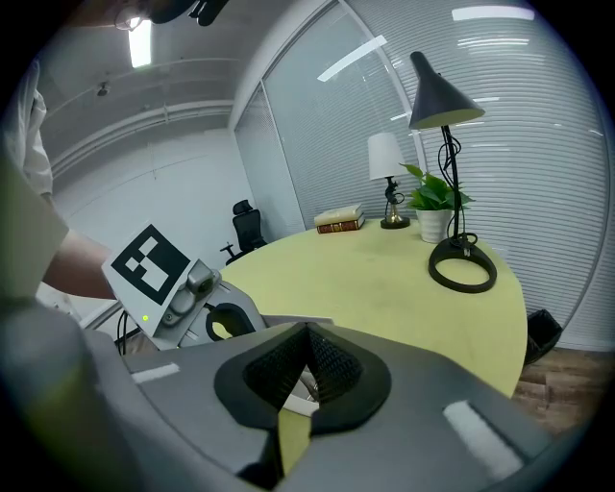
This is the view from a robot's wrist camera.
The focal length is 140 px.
Operator: Find the distance between point column 359, row 150 and point column 411, row 336. I need it in millimeters. Number only.
Robot: 960
Operator: I want to know how far point column 388, row 123 is from the camera. I need it in millimeters. Number only.
Robot: 572
Operator: In this image, which is closer: point column 411, row 336 or point column 180, row 228?
Robot: point column 411, row 336
Operator: Estimate how far from the lens point column 302, row 296 is. I need it in millimeters. Number only.
Robot: 302
Operator: is point column 286, row 219 closer than 3000mm to the camera
(Y/N)
Robot: Y
Operator: Any idea how far point column 302, row 296 is from point column 388, row 123? I need it in millimeters. Number only.
Robot: 925
Operator: What distance separates point column 359, row 150 from the camera? I need it in millimeters. Number only.
Robot: 764
